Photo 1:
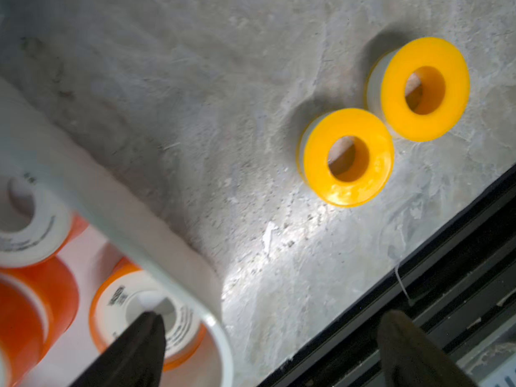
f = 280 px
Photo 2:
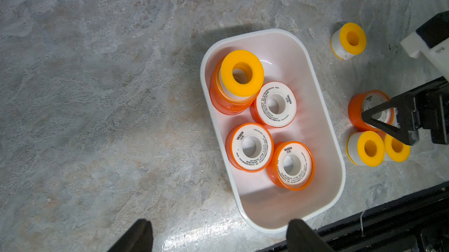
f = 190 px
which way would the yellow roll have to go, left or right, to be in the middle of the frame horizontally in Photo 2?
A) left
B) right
A

